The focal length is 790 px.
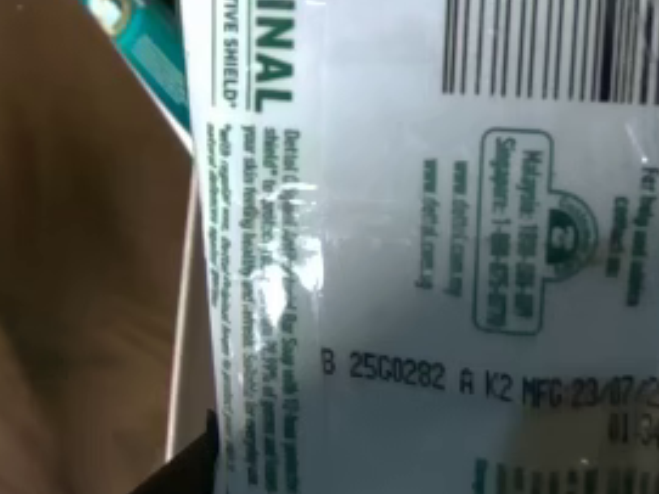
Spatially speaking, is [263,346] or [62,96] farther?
[62,96]

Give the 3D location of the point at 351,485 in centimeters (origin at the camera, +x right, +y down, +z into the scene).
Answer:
(0.2, 2.0, 6.7)

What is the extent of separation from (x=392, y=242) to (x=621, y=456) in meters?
0.025

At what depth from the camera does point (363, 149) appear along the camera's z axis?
61mm

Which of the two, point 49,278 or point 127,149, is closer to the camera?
point 127,149

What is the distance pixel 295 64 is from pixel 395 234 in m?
0.015

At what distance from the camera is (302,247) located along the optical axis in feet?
0.209

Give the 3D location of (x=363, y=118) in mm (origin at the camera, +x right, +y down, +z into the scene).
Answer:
(3, -10, 61)

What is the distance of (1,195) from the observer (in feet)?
1.204

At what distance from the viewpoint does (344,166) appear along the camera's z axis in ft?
0.203

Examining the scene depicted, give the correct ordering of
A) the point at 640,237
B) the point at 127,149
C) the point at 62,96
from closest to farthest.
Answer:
1. the point at 640,237
2. the point at 127,149
3. the point at 62,96

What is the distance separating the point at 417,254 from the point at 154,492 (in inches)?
1.46

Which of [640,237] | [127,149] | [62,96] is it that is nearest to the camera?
[640,237]

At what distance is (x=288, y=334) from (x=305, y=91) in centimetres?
1.9

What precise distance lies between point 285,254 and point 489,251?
16 millimetres

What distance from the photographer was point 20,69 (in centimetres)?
35.2

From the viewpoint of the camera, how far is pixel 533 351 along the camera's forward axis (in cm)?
6.0

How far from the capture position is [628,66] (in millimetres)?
54

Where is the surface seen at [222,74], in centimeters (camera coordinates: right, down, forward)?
(-0.8, -1.4, 6.4)

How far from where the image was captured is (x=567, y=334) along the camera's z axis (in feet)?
0.194

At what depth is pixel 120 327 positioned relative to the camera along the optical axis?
1.054 ft

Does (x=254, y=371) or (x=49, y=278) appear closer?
(x=254, y=371)

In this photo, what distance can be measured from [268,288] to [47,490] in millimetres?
330
